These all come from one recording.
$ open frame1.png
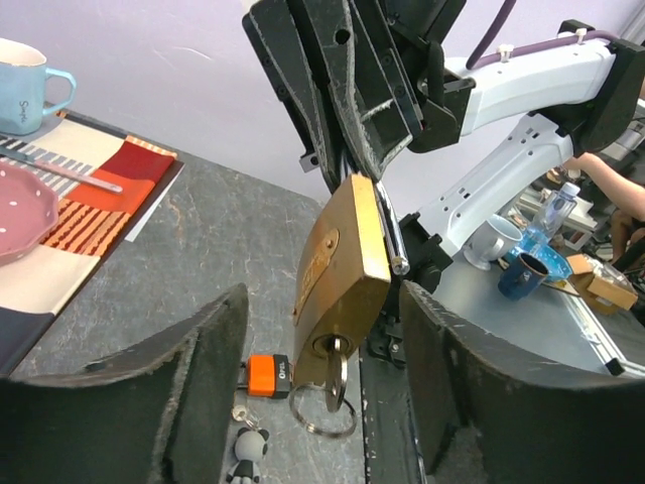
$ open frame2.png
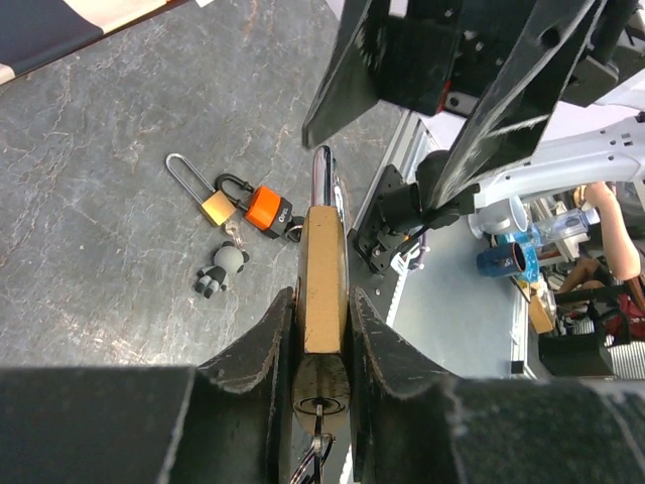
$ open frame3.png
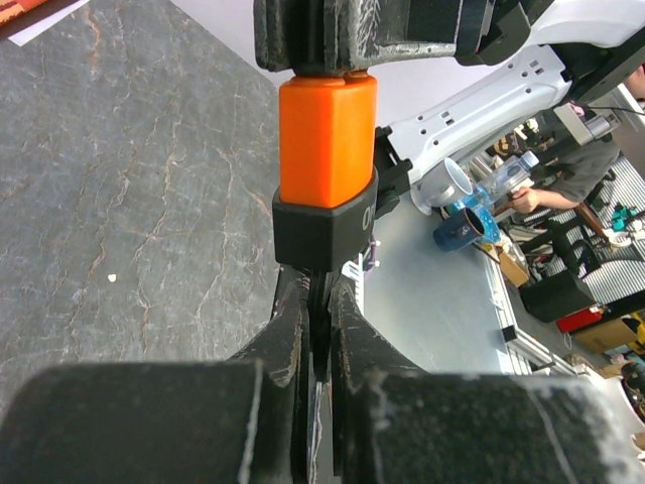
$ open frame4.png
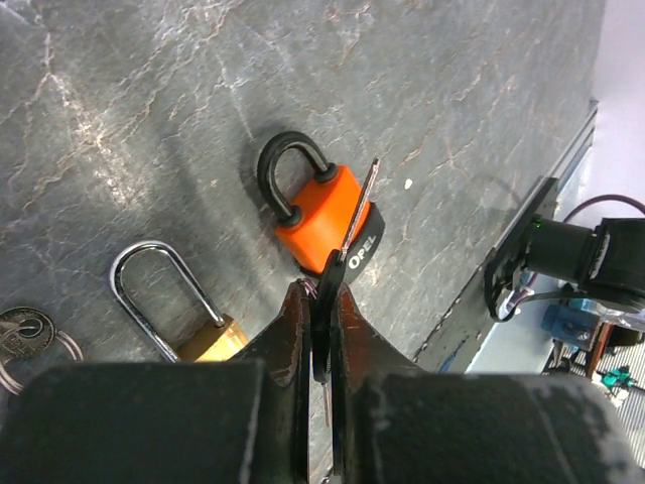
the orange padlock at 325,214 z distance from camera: 6.4 in
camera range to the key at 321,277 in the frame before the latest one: 4.1 in
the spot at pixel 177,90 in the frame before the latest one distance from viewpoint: 19.3 in
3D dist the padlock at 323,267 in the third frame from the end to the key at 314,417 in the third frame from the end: 1.7 in
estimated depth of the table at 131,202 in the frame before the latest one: 14.3 in
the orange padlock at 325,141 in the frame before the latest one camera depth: 3.2 in
